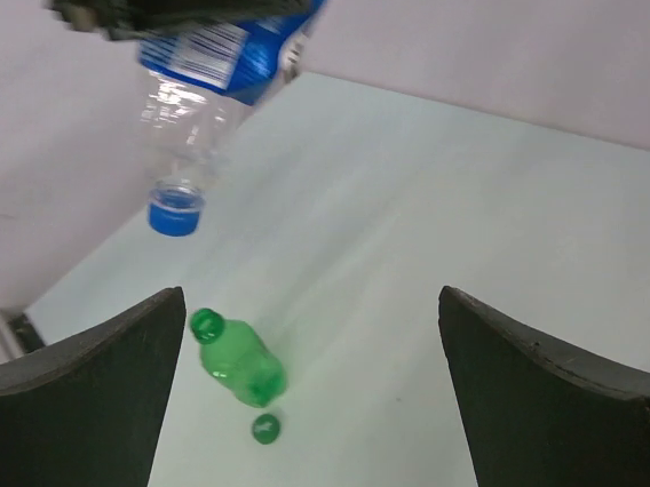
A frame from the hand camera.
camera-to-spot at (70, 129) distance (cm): 72.2
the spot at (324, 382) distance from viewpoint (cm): 50.5
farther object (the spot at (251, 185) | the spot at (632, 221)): spot at (251, 185)
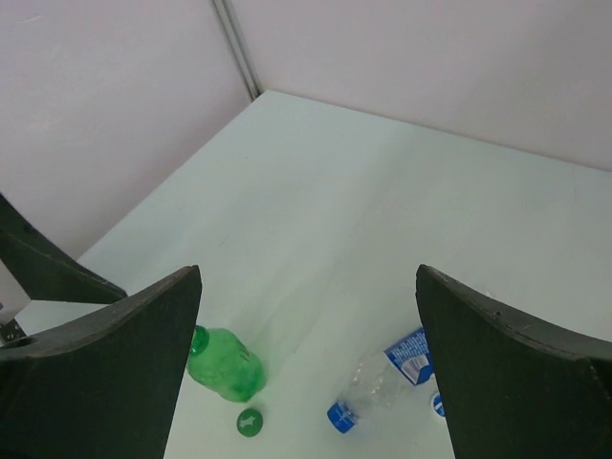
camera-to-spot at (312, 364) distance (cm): 47.7
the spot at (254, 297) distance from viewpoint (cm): 56.0
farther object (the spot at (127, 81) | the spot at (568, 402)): spot at (127, 81)
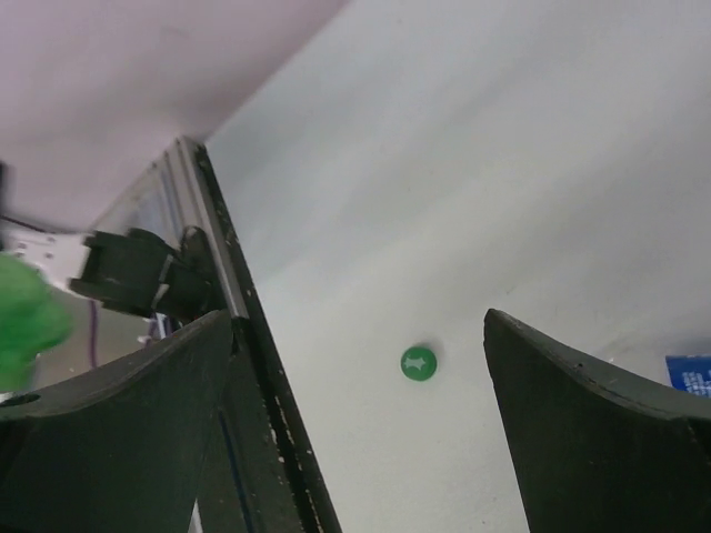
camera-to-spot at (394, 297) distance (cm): 42.3
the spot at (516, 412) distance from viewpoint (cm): 11.8
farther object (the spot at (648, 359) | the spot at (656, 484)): spot at (648, 359)
